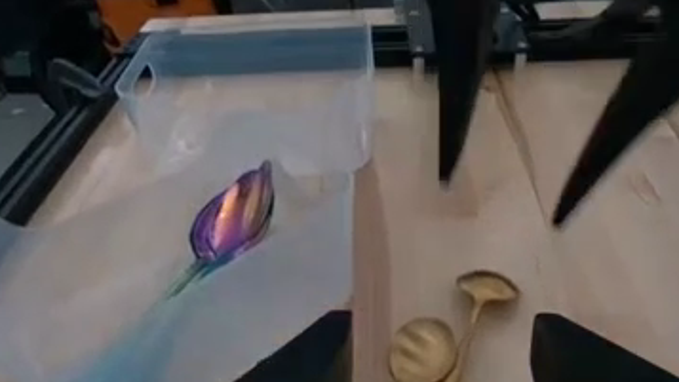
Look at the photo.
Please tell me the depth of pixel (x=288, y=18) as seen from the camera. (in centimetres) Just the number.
81.5
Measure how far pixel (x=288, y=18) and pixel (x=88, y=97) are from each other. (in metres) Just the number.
0.292
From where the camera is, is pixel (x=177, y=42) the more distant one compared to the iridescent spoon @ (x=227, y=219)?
yes
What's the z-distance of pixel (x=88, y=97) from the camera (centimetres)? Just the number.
62.3
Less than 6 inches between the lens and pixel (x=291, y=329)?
no
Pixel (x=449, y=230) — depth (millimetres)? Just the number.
434
